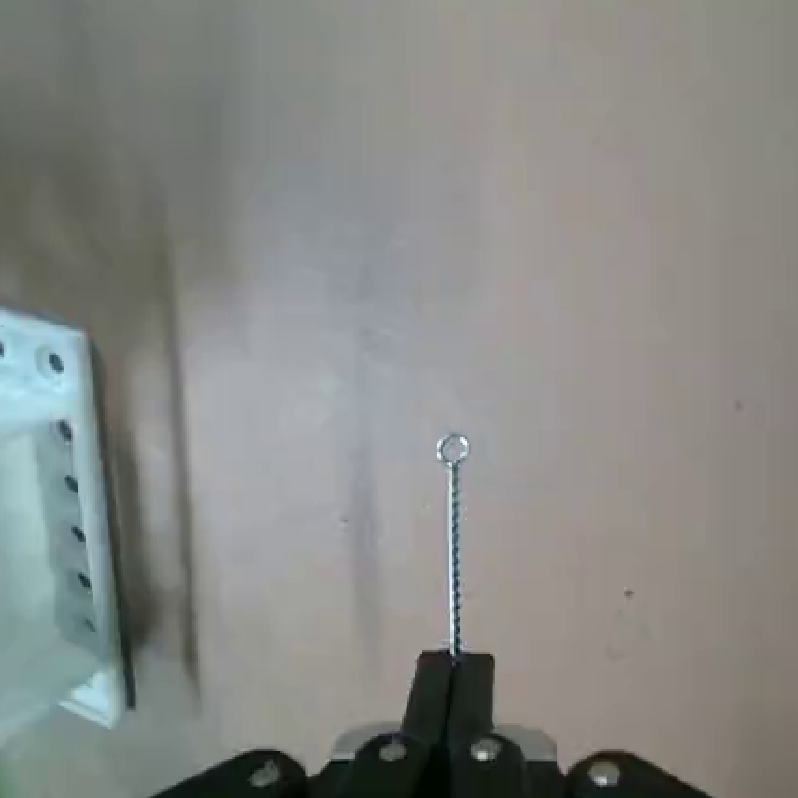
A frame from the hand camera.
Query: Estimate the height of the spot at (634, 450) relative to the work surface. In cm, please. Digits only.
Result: 0.0
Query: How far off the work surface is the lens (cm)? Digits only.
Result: 22.3
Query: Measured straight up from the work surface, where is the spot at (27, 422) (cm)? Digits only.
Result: 2.1
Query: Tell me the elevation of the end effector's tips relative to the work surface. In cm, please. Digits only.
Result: 10.8
